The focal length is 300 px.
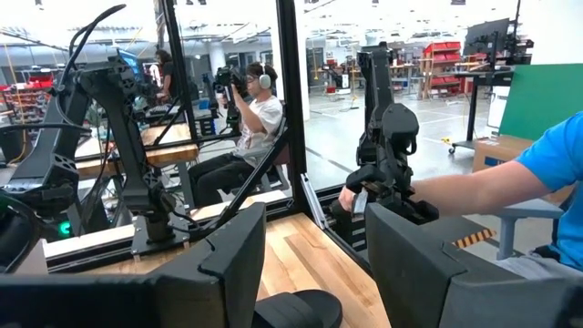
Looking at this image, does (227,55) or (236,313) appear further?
(227,55)

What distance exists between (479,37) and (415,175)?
1787mm

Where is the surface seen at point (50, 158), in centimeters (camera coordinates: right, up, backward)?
(-34.0, 1.2, -40.9)

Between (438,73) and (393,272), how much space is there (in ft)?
19.089

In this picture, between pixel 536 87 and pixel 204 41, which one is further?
pixel 204 41

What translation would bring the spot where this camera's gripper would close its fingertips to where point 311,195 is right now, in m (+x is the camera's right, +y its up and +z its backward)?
(0.036, -0.056, -0.671)

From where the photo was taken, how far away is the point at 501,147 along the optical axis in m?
2.862

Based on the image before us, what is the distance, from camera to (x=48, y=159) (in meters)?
0.406

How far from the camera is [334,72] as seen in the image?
208.63 inches

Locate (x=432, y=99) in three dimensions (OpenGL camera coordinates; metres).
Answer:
(2.594, 1.254, -5.497)

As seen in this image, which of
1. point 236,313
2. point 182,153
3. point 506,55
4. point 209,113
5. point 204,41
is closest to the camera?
point 236,313

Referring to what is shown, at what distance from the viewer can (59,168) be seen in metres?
0.409

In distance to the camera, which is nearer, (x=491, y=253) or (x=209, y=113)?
(x=491, y=253)

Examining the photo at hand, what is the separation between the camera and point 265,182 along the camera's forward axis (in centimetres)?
237.0

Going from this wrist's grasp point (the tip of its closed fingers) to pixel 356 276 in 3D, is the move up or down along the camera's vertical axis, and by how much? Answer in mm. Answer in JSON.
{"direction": "down", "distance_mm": 190}

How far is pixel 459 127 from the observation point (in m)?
4.740

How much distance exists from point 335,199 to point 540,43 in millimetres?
3991

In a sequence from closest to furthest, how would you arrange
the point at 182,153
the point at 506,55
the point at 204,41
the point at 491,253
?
the point at 182,153 < the point at 491,253 < the point at 506,55 < the point at 204,41

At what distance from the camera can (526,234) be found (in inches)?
83.69

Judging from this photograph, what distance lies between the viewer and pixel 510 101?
10.967 ft

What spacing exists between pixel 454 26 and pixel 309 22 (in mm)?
2423

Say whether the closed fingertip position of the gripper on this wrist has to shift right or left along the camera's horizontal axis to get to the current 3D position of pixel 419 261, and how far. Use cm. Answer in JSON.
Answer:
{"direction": "right", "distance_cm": 2.0}

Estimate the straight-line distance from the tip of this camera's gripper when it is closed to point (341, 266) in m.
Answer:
0.523

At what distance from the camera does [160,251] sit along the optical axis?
0.682 metres

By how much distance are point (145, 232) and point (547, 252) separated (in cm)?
102.6

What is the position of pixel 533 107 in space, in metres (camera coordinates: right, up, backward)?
(2.561, 0.638, -3.119)
